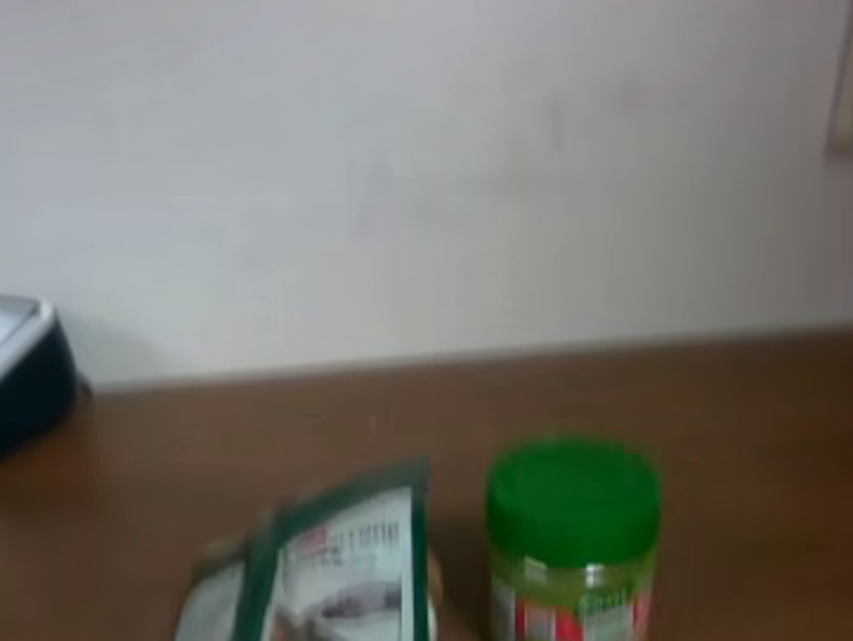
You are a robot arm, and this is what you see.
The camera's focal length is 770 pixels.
Width of the ribbed green plastic lid greater than 2.6 centimetres? Yes or no? Yes.
Estimate depth: the ribbed green plastic lid. No need to be exact. Tell me briefly. 29 centimetres or so.
